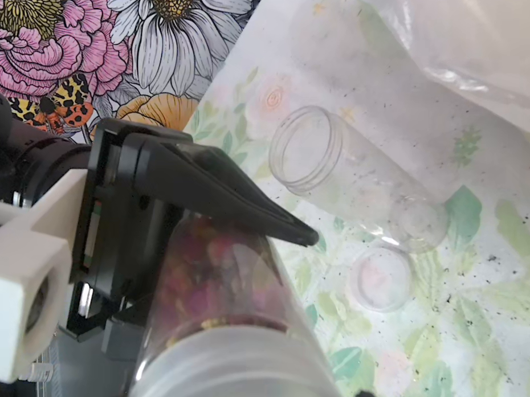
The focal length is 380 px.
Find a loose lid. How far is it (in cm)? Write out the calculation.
Pixel: (379, 279)
Edges: (349, 278), (413, 278)
Apparent span = 413 - 349 = 64 px
True span ≈ 6.0 cm
Depth = focal length * true span / apparent span = 380 * 6.0 / 64 = 35.6 cm
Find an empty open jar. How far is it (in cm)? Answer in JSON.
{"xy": [344, 174], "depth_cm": 24.3}
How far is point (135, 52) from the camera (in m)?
0.651
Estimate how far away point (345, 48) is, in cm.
48.0
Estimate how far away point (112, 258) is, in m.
0.167
